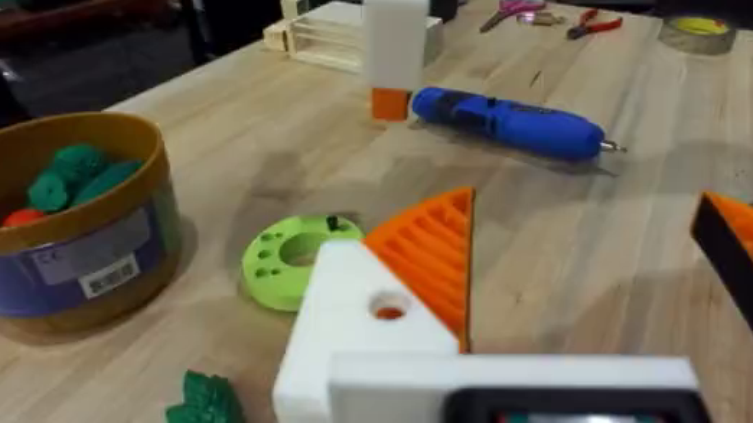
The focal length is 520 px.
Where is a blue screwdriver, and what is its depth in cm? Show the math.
Location: (553, 133)
Endpoints: (514, 147), (523, 104)
Apparent size = √((523 − 514)² + (147 − 104)²) = 44 px
Physical size ≈ 4.3 cm
Distance = focal length × physical size / apparent size = 520 × 4.3 / 44 = 50.8 cm
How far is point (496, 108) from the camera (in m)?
0.53
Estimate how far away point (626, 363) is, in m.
0.11
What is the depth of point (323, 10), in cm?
75.0
